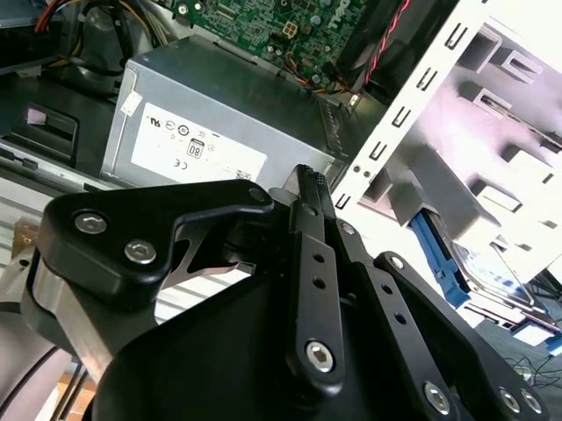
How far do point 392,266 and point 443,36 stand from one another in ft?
0.39

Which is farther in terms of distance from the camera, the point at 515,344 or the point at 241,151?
the point at 515,344

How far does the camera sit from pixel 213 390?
57mm

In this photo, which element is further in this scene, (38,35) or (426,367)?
(38,35)

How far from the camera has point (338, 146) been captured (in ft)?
0.77

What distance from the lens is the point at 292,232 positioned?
0.10 m

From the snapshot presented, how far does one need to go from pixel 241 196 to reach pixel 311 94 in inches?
9.78

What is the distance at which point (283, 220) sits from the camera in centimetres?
11.9

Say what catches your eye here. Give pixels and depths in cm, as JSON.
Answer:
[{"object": "power-supply box", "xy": [220, 123], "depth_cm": 20.6}, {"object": "disk", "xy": [487, 276], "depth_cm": 30.3}]

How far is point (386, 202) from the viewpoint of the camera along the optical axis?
40.7cm

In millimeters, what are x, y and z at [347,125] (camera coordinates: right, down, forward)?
(55, -68, 286)

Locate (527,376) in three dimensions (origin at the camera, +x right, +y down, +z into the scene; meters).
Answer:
(1.353, 0.923, 1.883)

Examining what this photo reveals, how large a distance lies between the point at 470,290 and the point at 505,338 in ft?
6.07

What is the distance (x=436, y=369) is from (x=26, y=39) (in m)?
0.35

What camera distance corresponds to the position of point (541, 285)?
3.980 feet

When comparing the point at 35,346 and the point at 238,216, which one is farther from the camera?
the point at 35,346

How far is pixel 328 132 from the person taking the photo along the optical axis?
0.25 m

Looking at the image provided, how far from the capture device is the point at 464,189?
0.29m
